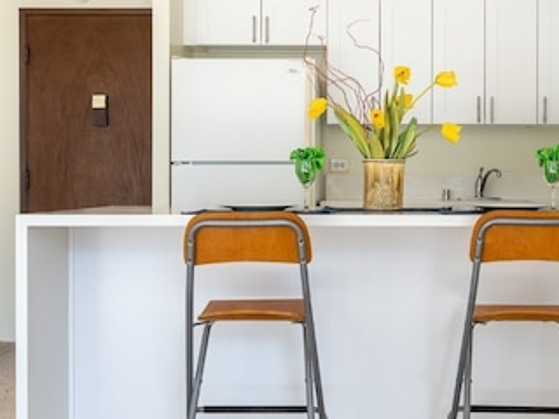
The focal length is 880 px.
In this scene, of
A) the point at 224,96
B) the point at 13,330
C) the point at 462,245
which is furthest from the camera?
the point at 13,330

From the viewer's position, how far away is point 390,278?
3.08 meters

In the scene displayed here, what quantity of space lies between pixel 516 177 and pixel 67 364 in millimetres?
3219

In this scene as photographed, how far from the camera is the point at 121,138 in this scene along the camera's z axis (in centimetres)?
566

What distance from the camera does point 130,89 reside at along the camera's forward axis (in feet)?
18.5

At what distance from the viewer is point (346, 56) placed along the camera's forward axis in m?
5.20

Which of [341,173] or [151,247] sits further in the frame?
[341,173]

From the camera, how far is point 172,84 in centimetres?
489

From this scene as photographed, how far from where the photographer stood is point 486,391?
121 inches

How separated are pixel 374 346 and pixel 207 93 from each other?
7.22 ft

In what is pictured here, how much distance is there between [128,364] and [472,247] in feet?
4.46

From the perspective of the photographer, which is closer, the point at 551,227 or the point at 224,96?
the point at 551,227

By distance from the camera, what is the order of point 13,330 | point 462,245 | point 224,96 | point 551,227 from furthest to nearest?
1. point 13,330
2. point 224,96
3. point 462,245
4. point 551,227

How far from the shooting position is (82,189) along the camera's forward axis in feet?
18.8

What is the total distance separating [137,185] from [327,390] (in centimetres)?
287

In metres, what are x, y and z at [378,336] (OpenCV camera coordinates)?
(0.35, 0.45, 3.09)

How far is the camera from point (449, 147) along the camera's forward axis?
5.46 metres

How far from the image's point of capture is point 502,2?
16.7 feet

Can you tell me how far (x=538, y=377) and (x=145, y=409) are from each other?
1401mm

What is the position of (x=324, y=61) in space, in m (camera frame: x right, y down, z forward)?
(0.27, -0.88, 5.20)

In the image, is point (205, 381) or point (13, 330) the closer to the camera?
point (205, 381)

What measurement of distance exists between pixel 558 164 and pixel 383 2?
2.57 m

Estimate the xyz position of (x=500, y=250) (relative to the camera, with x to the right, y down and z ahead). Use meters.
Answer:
(0.65, 0.12, 2.53)
